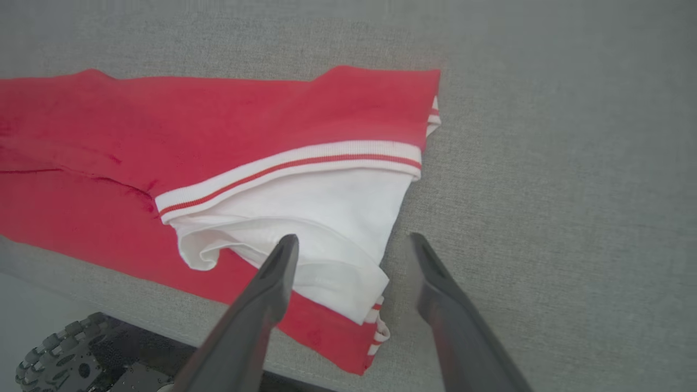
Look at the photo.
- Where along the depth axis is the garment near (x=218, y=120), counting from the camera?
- 17.4 centimetres
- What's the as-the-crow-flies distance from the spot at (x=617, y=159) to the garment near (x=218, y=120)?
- 23.6 centimetres
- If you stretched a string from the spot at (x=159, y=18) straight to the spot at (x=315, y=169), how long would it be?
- 19.2 centimetres
